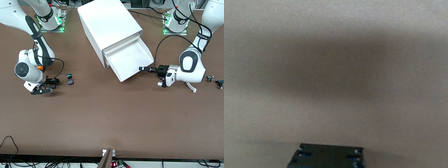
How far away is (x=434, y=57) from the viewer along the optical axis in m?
0.148

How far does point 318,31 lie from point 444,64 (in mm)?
61

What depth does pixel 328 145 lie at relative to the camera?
163mm

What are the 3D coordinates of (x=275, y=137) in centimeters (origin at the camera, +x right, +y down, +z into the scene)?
(-3.0, 2.7, 16.6)

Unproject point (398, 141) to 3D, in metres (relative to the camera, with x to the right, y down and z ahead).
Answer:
(0.032, 0.029, 0.160)

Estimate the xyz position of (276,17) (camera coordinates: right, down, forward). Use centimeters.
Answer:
(-2.7, -3.1, 15.1)

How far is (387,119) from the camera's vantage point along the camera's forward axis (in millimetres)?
158

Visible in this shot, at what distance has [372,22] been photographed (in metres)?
0.148

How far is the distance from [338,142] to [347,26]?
58 millimetres

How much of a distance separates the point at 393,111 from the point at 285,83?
5.4cm

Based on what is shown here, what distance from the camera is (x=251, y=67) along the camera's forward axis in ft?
0.519

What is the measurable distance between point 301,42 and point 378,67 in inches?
1.49

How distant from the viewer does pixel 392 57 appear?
150mm

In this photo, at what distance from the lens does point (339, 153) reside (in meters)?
0.156

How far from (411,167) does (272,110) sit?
0.076 meters

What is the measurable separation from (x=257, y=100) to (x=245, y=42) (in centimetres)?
2.9

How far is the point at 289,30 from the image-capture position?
0.152m

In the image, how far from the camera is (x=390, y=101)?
15.5cm
